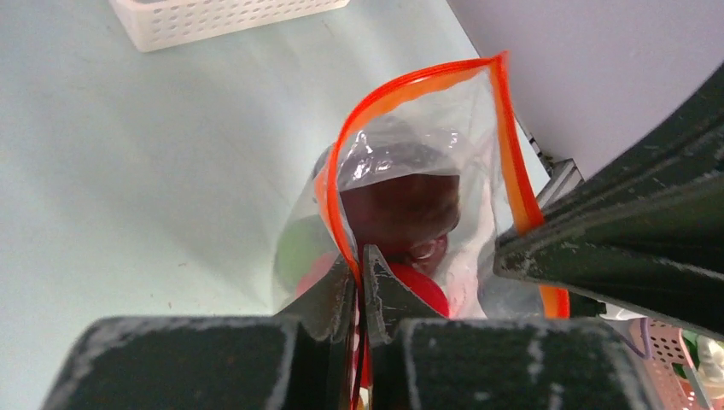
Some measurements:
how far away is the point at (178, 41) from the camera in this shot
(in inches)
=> roughly 14.4 inches
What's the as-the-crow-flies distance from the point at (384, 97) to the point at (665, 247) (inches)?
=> roughly 4.2 inches
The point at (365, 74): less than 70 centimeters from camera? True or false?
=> true
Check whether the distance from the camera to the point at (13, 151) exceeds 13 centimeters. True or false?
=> true
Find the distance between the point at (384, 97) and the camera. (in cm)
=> roughly 13.2 centimeters
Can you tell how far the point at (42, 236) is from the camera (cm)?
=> roughly 29.7 centimeters
